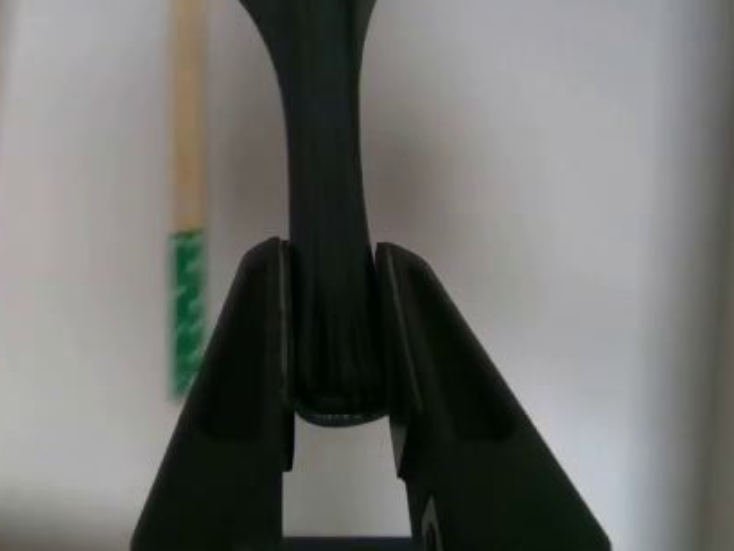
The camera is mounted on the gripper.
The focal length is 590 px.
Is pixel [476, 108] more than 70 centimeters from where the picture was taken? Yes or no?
No

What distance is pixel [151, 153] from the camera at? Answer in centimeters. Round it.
26 centimeters

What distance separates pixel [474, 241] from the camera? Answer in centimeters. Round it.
27 centimeters

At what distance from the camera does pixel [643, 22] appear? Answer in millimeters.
274 millimeters

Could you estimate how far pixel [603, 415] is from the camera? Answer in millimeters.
264 millimeters

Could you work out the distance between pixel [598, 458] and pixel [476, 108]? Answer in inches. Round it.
6 inches

